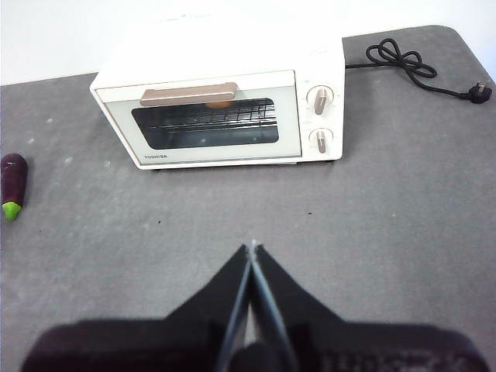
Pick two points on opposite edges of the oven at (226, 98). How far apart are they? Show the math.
True span ≈ 35.4 cm
Edges: (98, 103), (343, 94)
Apparent span = √((343 - 98)² + (103 - 94)²) = 245 px
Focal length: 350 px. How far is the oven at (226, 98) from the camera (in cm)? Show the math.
Depth = focal length · true span / apparent span = 350 · 35.4 / 245 = 50.6 cm
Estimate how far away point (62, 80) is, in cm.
94.0
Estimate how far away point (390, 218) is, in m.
0.515
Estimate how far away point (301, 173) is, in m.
0.599
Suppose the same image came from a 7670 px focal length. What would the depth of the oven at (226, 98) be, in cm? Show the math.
Depth = focal length · true span / apparent span = 7670 · 35.4 / 245 = 1108.2 cm
